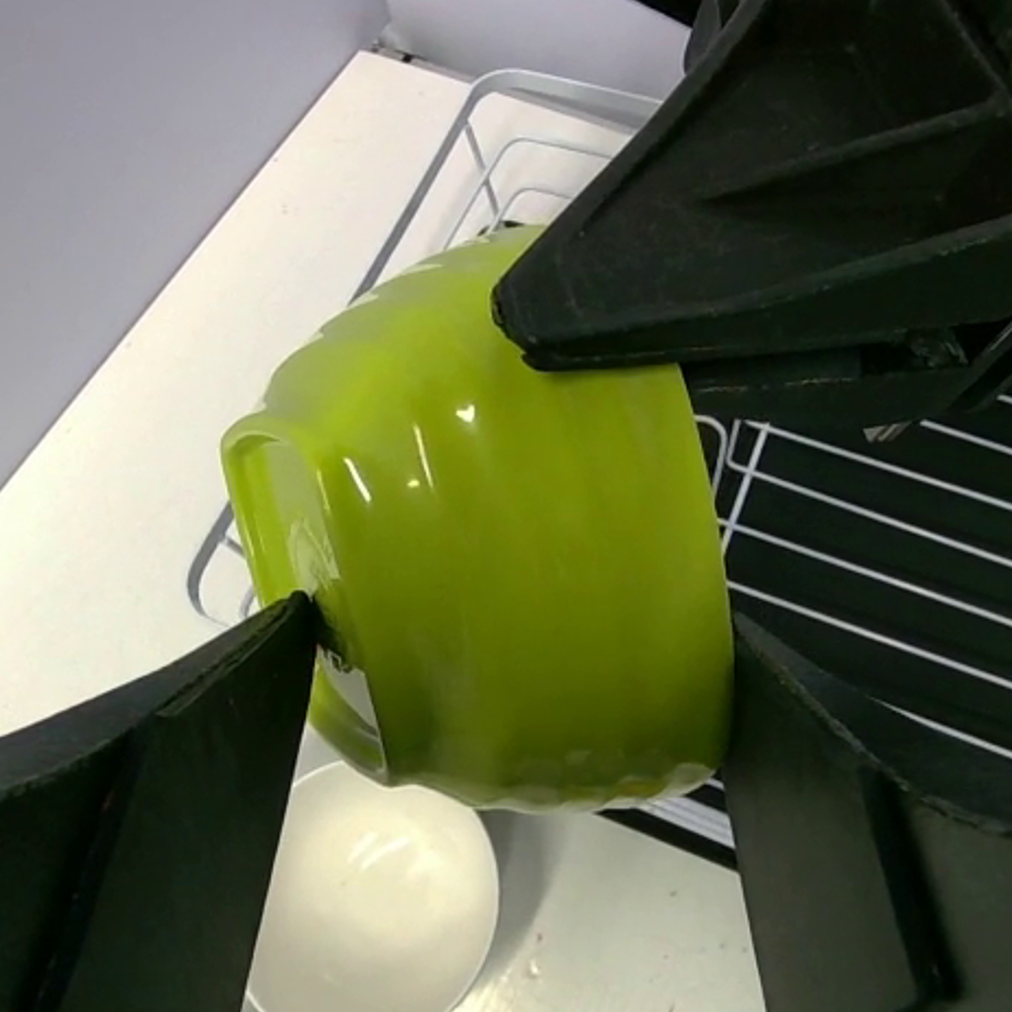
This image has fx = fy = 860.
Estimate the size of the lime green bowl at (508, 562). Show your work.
Real span ≈ 8.3 cm
Edge pixels: (411, 272), (556, 806)
Apparent span = √((556 − 411)² + (806 − 272)²) = 553 px
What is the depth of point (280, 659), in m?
0.130
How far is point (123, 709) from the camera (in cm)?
9.5
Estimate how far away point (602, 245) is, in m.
0.115
